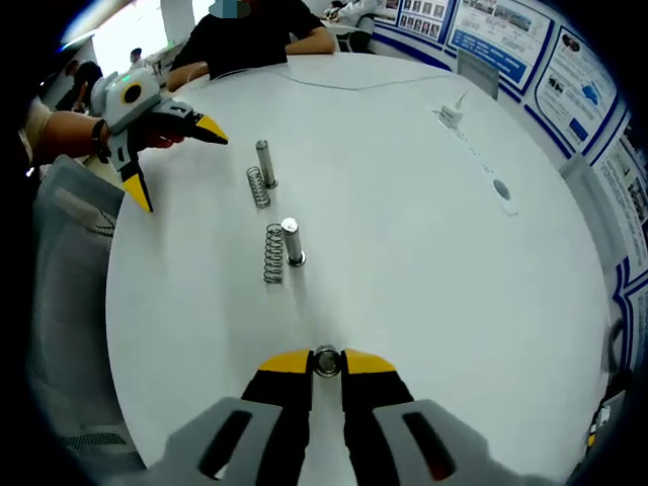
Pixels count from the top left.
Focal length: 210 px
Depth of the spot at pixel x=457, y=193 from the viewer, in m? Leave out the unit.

0.236

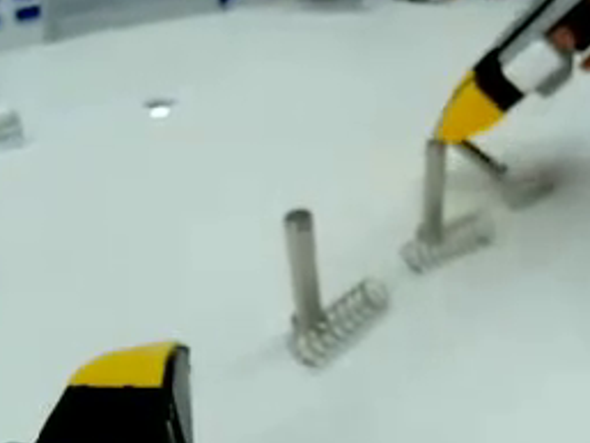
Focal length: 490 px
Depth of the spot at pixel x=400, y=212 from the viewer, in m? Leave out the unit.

0.291

